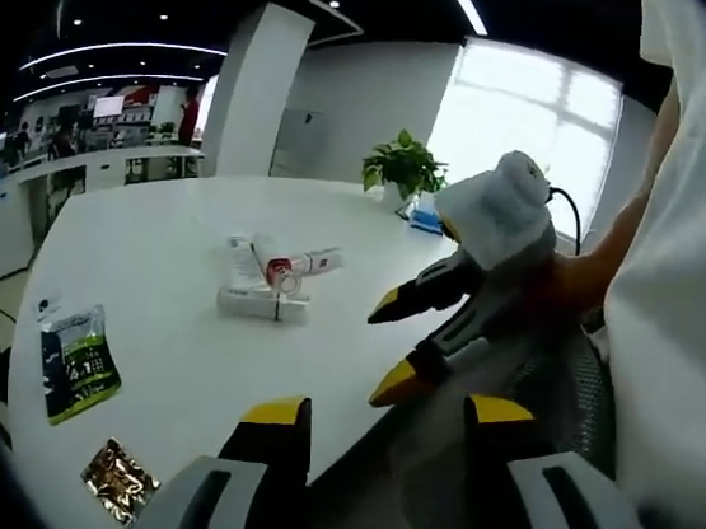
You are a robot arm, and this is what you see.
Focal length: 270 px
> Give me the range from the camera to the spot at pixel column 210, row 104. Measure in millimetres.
About 2392 mm.
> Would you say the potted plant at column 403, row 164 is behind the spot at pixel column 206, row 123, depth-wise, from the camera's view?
No.
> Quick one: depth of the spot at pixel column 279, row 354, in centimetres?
About 28.1 cm.
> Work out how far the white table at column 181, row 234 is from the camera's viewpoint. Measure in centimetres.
About 48.8 cm.
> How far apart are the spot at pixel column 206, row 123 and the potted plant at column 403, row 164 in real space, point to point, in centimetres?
About 266.2 cm.
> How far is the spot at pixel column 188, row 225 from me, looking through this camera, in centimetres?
About 53.8 cm.
